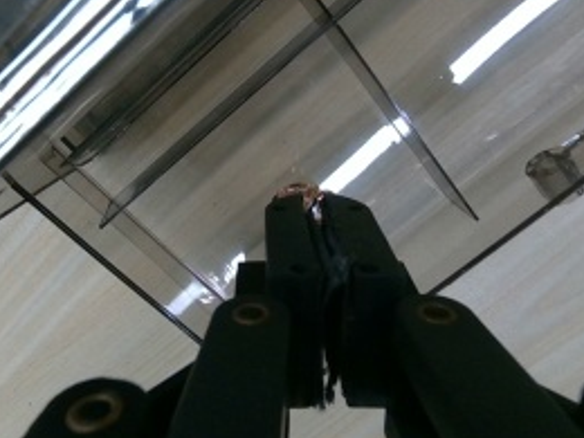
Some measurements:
(1) Let me know the depth of the surface at (48, 356). (Unit: cm)
Solution: 18.2
(2) What is the distance between the camera and the surface at (192, 344) in cm?
Solution: 18.5
(3) What is the depth value of the surface at (540, 39) in cm?
Solution: 16.0
(4) Compute the depth of the surface at (169, 216) in camera coordinates. (Unit: cm)
Solution: 16.7
